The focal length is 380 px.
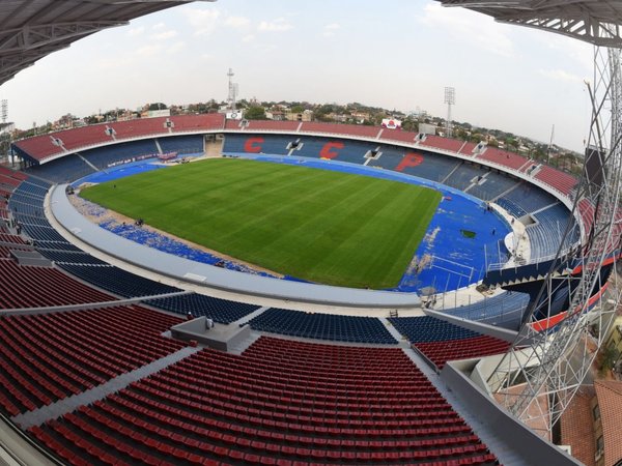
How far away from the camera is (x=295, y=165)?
190ft

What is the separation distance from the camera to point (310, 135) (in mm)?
69062

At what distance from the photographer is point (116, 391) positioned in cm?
871

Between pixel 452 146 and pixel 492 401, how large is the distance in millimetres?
55239

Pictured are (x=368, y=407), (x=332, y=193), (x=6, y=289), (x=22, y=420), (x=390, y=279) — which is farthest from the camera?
(x=332, y=193)

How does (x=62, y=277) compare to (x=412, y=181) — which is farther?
(x=412, y=181)

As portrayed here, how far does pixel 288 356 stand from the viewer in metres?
13.2

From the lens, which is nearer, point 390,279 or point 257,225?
point 390,279

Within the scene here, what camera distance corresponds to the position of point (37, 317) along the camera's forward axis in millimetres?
12680

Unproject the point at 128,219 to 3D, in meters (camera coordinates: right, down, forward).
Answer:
(-16.12, -1.23, 33.34)

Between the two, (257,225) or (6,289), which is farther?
(257,225)

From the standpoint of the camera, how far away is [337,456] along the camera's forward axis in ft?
24.0

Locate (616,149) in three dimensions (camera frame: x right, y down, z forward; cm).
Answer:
(783, -214, 971)

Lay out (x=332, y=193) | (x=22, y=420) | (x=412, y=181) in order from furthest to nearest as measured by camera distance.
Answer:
1. (x=412, y=181)
2. (x=332, y=193)
3. (x=22, y=420)

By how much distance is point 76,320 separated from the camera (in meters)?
13.1

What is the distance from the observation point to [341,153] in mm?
64250

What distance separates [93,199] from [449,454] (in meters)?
40.4

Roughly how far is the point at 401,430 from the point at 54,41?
1997 centimetres

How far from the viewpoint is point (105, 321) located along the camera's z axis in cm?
1384

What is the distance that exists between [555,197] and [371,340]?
115ft

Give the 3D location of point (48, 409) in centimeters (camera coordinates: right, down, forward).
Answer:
(-526, 354, 757)

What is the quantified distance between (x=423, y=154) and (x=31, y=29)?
54299 millimetres

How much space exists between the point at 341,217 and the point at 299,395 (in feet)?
86.5
